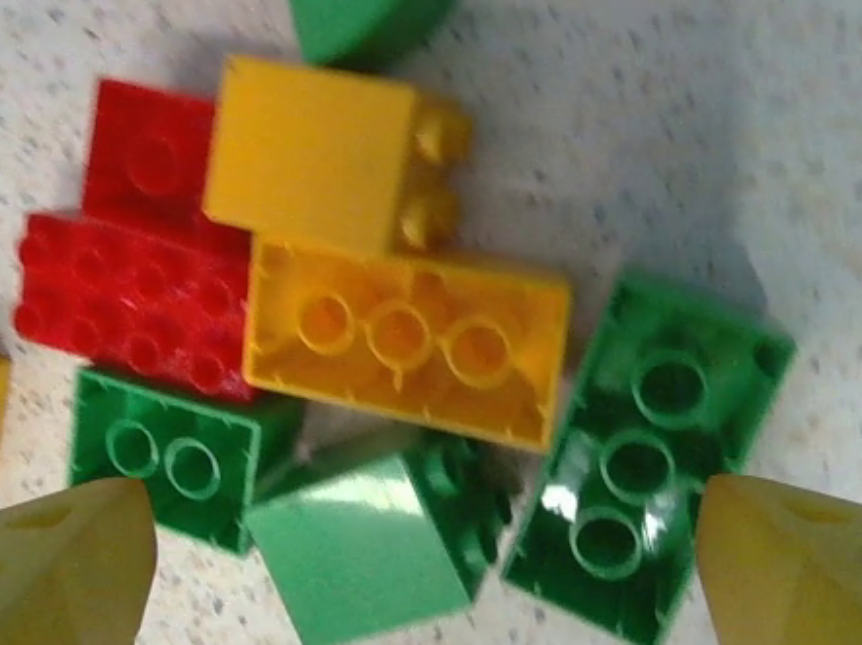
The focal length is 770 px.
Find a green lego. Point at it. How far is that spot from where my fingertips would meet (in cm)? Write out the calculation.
Where the fingertips would meet: at (423, 517), depth: about 9.3 cm
Green lego: at (679, 373), depth: about 13.8 cm
Forward = object depth - fingertip depth = 13.8 - 9.3 = 4.5 cm
Right of the fingertips: about 4.7 cm
Down from the fingertips: about -0.9 cm
Straight-line distance = sqrt(forward^2 + right^2 + down^2) = sqrt(4.5^2 + 4.7^2 + (-0.9)^2) = 6.6 cm
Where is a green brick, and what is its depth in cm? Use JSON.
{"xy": [199, 455], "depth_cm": 17.5}
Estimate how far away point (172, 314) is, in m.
0.167
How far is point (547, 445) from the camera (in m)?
0.141
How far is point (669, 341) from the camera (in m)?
0.140
